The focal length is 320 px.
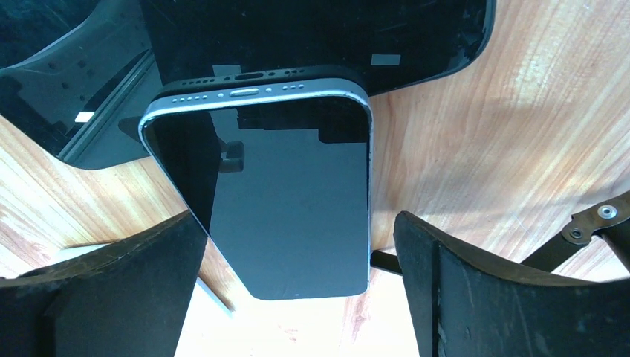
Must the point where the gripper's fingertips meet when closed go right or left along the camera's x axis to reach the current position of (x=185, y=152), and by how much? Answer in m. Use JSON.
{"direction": "left", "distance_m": 0.035}

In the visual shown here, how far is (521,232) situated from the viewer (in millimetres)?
167

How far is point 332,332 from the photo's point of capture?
27.3 centimetres

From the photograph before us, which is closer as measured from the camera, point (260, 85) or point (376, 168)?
point (260, 85)

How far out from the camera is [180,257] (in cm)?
11.8

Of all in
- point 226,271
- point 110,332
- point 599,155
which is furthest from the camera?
point 226,271

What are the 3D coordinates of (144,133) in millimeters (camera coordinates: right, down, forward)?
(-51, -13, 96)

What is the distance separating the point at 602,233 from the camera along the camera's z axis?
0.13 meters

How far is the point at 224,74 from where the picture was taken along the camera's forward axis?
91mm

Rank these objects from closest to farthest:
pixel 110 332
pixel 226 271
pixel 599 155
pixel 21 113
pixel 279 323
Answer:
pixel 110 332, pixel 21 113, pixel 599 155, pixel 226 271, pixel 279 323

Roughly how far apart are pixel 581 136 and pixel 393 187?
7.3 centimetres

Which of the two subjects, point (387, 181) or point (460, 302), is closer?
point (460, 302)

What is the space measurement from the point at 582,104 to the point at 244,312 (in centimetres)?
23.0

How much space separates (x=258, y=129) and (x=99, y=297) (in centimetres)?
5.9

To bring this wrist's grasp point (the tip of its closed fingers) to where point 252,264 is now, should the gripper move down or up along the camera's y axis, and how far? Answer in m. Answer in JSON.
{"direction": "down", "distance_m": 0.026}

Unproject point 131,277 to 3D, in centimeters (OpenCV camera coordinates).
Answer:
(-5.0, 2.8, 8.7)

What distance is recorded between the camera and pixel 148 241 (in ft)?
0.33

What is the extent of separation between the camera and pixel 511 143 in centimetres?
12.3

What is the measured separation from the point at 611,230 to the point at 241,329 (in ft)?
0.81

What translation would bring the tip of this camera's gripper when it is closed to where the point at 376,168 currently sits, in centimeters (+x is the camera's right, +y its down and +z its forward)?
(3.2, -2.1, -1.8)

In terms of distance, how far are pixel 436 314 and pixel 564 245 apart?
3.27 inches

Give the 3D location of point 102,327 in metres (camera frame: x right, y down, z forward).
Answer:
(-0.050, 0.036, 0.075)

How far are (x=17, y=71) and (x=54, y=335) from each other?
0.247ft

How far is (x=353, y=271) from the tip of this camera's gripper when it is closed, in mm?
44

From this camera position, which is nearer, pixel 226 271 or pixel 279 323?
pixel 226 271

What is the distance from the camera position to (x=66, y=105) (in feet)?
0.32

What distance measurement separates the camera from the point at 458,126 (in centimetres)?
11.7
